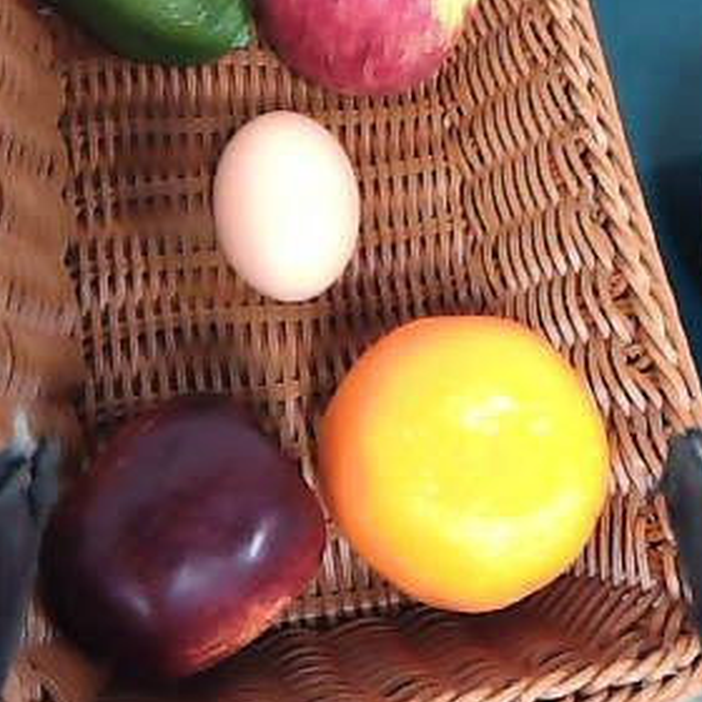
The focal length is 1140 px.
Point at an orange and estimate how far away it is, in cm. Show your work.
Pixel: (465, 460)
Opposite edges: (363, 356), (570, 563)
Size in pixels = √((570 − 363)² + (563 − 356)²) = 293 px
Physical size ≈ 7.4 cm
Depth = focal length × physical size / size in pixels = 1140 × 7.4 / 293 = 28.8 cm
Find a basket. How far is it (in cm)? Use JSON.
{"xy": [91, 302], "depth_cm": 33.9}
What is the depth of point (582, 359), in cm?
33.6
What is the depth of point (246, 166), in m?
0.33
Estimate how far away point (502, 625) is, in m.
0.31
